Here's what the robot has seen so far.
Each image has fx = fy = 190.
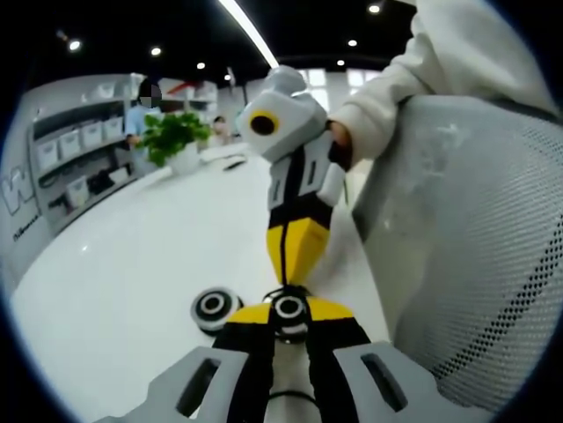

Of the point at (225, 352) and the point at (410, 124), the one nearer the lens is the point at (225, 352).
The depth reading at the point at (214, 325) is 111 millimeters.
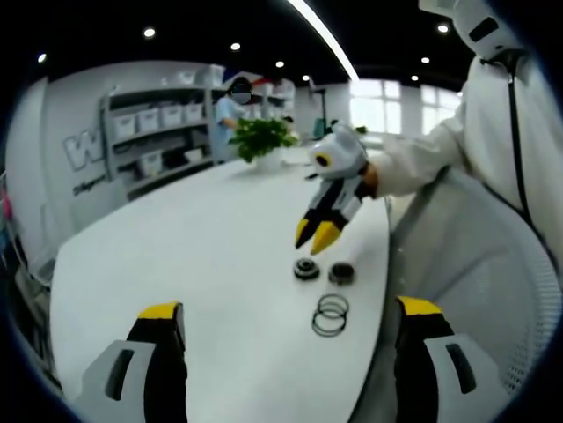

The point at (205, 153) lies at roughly 2664 millimeters from the camera.
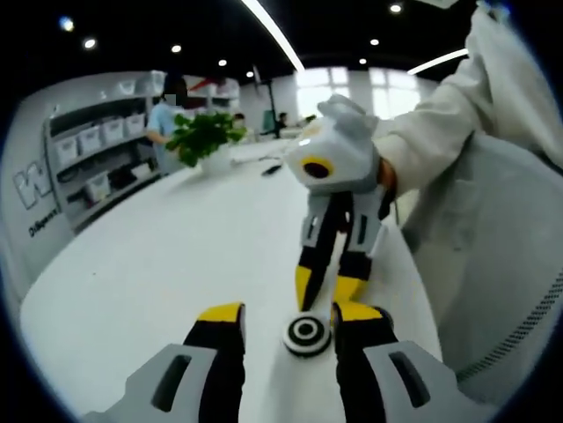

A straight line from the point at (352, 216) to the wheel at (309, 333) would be 113 millimeters long.
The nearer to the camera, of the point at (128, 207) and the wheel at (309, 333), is the wheel at (309, 333).
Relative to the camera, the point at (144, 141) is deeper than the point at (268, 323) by 1869 millimeters.
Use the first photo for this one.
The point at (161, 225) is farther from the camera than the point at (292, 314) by 185 millimeters.
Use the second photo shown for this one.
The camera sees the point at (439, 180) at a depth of 276 millimeters.
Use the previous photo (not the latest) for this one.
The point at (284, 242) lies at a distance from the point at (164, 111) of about 2259 millimeters.
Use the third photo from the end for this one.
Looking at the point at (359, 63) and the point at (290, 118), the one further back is the point at (359, 63).
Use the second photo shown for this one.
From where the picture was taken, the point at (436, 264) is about 201 millimeters away.
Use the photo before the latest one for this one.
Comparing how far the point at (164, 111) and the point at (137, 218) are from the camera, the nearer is the point at (137, 218).
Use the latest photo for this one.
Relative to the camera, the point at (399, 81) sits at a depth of 3297 millimeters.
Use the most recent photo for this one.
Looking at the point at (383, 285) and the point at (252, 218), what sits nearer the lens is the point at (383, 285).
